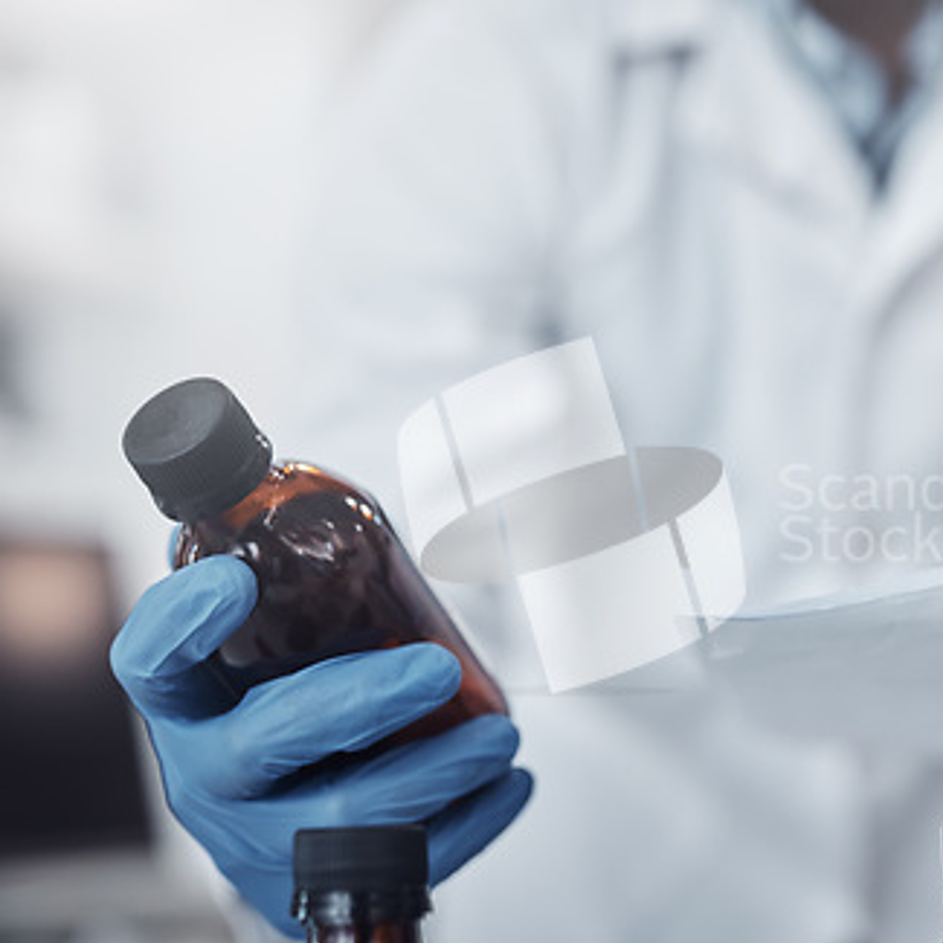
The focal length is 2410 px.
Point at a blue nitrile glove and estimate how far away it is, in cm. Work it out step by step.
Location: (300, 735)
Opposite edges: (111, 663), (509, 822)
Apparent span = √((509 − 111)² + (822 − 663)²) = 429 px
True span ≈ 10.0 cm
Depth = focal length × true span ÷ apparent span = 2410 × 10.0 ÷ 429 = 56.2 cm
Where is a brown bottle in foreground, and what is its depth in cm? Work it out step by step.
Location: (291, 549)
Opposite edges: (143, 407), (468, 718)
Apparent span = √((468 − 143)² + (718 − 407)²) = 450 px
True span ≈ 9.8 cm
Depth = focal length × true span ÷ apparent span = 2410 × 9.8 ÷ 450 = 52.5 cm
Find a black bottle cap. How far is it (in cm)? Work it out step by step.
Location: (195, 448)
Opposite edges: (140, 410), (256, 486)
Apparent span = √((256 − 140)² + (486 − 410)²) = 139 px
True span ≈ 2.9 cm
Depth = focal length × true span ÷ apparent span = 2410 × 2.9 ÷ 139 = 50.3 cm
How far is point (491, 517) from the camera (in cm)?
56.4
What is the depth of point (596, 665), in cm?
55.2
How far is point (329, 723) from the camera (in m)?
0.535
